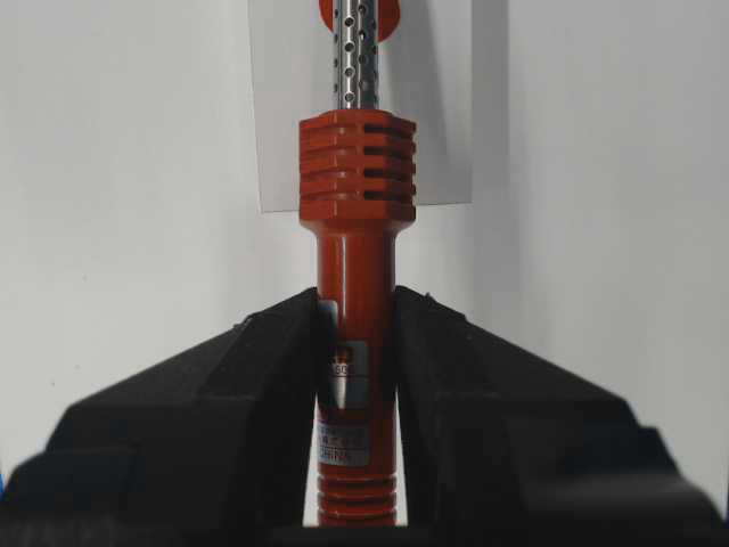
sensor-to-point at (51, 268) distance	20.6 centimeters
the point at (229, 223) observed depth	20.6 centimeters
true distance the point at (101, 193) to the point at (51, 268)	2.6 centimeters
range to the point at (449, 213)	20.8 centimeters
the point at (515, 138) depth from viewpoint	20.5 centimeters
